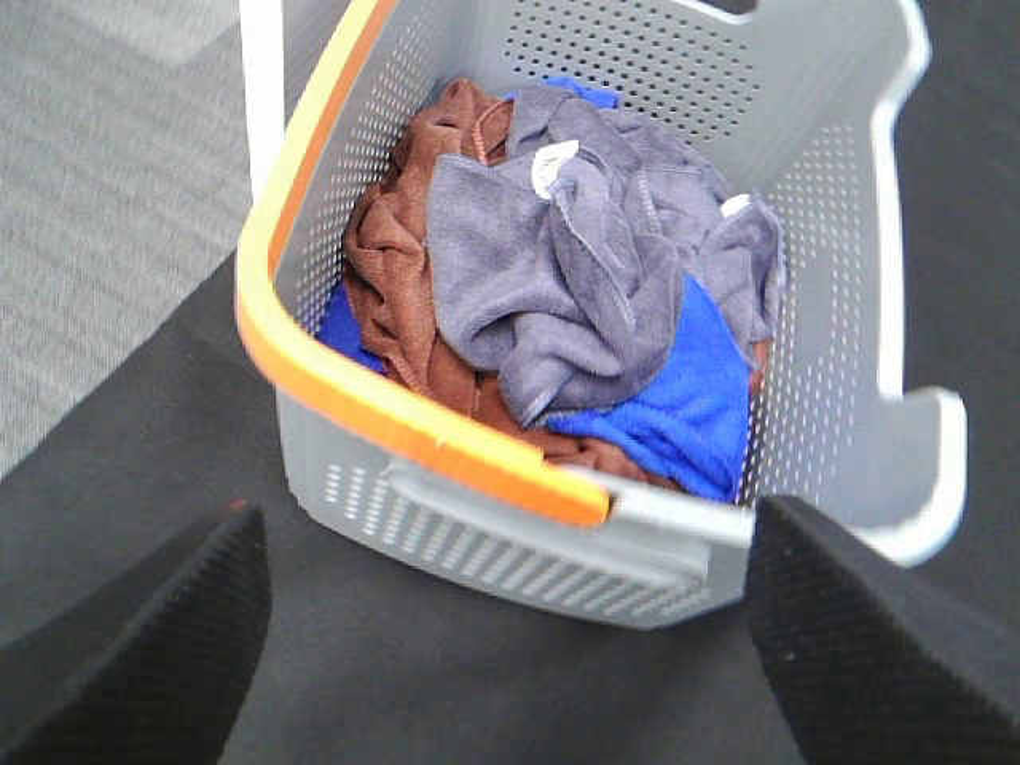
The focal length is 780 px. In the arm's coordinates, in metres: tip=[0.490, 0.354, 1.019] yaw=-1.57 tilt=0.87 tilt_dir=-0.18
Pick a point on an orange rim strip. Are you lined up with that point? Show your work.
Orange rim strip: at (368, 400)
Where the gripper would land if lowered straight down: (363, 696)
Error right in the image ≈ -0.019 m
Error up in the image ≈ 0.069 m
Image right, in the arm's axes = (cos(yaw), sin(yaw)) = (cos(-1.57), sin(-1.57)) = (0.001, -1.000)
Image up, in the arm's axes = (-sin(yaw), cos(yaw)) = (1.000, 0.001)
Move = error right · image right + error up · image up = -0.019 · (0.001, -1.000) + 0.069 · (1.000, 0.001) = (0.069, 0.019) m
Goal = tip + move = (0.490, 0.354) + (0.069, 0.019) = (0.559, 0.373) m
Length of the move = √(0.069² + 0.019²) = 0.072 m
Lined up (within 0.02 m)? 0.072 ≥ 0.02, so no
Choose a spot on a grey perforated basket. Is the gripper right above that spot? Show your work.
Grey perforated basket: at (480, 528)
Where the gripper would land if lowered straight down: (363, 696)
Error right in the image ≈ 0.030 m
Error up in the image ≈ 0.050 m
Image right, in the arm's axes = (cos(yaw), sin(yaw)) = (cos(-1.57), sin(-1.57)) = (0.001, -1.000)
Image up, in the arm's axes = (-sin(yaw), cos(yaw)) = (1.000, 0.001)
Move = error right · image right + error up · image up = 0.030 · (0.001, -1.000) + 0.050 · (1.000, 0.001) = (0.050, -0.030) m
Goal = tip + move = (0.490, 0.354) + (0.050, -0.030) = (0.540, 0.324) m
Length of the move = √(0.050² + (-0.030)²) = 0.058 m
Lined up (within 0.02 m)? 0.058 ≥ 0.02, so no
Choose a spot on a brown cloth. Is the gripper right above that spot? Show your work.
Brown cloth: at (391, 271)
Where the gripper would land if lowered straight down: (363, 696)
Error right in the image ≈ -0.008 m (measured parallel to the ground, though from here the point appears right of the landing spot)
Error up in the image ≈ 0.192 m
Image right, in the arm's axes = (cos(yaw), sin(yaw)) = (cos(-1.57), sin(-1.57)) = (0.001, -1.000)
Image up, in the arm's axes = (-sin(yaw), cos(yaw)) = (1.000, 0.001)
Move = error right · image right + error up · image up = -0.008 · (0.001, -1.000) + 0.192 · (1.000, 0.001) = (0.192, 0.008) m
Goal = tip + move = (0.490, 0.354) + (0.192, 0.008) = (0.682, 0.362) m
Length of the move = √(0.192² + 0.008²) = 0.192 m
Lined up (within 0.02 m)? 0.192 ≥ 0.02, so no
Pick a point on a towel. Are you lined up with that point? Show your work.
Towel: at (558, 271)
Where the gripper would land if lowered straight down: (363, 696)
Error right in the image ≈ 0.072 m
Error up in the image ≈ 0.187 m
Image right, in the arm's axes = (cos(yaw), sin(yaw)) = (cos(-1.57), sin(-1.57)) = (0.001, -1.000)
Image up, in the arm's axes = (-sin(yaw), cos(yaw)) = (1.000, 0.001)
Move = error right · image right + error up · image up = 0.072 · (0.001, -1.000) + 0.187 · (1.000, 0.001) = (0.187, -0.072) m
Goal = tip + move = (0.490, 0.354) + (0.187, -0.072) = (0.677, 0.282) m
Length of the move = √(0.187² + (-0.072)²) = 0.200 m
Lined up (within 0.02 m)? 0.200 ≥ 0.02, so no
